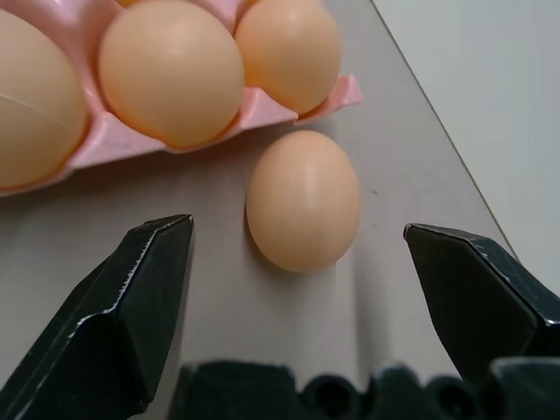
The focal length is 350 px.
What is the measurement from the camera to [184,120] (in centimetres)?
8.9

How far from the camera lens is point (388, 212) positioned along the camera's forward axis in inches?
5.78

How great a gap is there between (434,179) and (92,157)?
0.155 m

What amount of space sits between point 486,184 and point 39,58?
0.208 m

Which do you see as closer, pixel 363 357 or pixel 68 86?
pixel 68 86

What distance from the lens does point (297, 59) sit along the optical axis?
4.21 inches

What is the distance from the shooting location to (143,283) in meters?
0.065

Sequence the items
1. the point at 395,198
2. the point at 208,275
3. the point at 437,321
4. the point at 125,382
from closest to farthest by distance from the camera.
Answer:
1. the point at 125,382
2. the point at 437,321
3. the point at 208,275
4. the point at 395,198

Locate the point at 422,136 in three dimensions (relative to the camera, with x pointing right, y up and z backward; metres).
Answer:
(0.079, 0.039, -0.184)

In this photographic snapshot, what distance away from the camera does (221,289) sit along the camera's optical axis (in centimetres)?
10.6

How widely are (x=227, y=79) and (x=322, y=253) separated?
2.19 inches

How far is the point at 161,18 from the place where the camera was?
0.087m

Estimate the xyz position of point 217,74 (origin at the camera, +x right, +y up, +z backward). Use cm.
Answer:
(-1.5, 3.5, -8.8)

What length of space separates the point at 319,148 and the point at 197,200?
43 mm

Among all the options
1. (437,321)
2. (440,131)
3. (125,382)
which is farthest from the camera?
(440,131)

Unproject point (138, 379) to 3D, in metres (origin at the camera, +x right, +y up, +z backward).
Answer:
(-0.025, -0.031, -0.062)

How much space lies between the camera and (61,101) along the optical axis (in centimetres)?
7.2

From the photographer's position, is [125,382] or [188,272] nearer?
[125,382]

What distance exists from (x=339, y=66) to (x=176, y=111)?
0.204 ft

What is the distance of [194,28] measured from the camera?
0.088m

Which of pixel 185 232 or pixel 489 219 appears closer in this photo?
pixel 185 232

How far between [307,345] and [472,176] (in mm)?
141

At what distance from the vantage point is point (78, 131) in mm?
79
